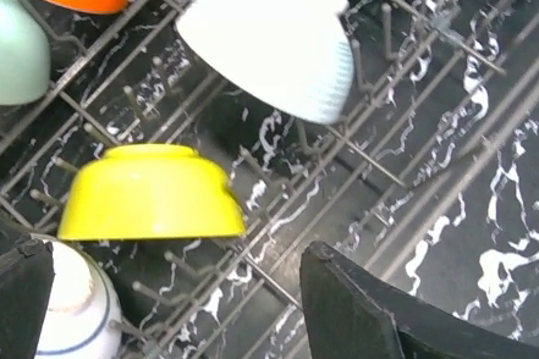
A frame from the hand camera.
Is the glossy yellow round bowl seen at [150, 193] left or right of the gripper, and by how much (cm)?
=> left 1.7 centimetres
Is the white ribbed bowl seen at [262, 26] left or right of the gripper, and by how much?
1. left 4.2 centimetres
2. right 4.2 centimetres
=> 2
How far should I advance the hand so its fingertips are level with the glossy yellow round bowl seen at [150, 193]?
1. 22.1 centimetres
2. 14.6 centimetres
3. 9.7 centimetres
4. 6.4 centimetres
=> 3
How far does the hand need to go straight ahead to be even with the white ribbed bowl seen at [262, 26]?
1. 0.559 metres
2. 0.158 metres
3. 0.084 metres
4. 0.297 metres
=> 2
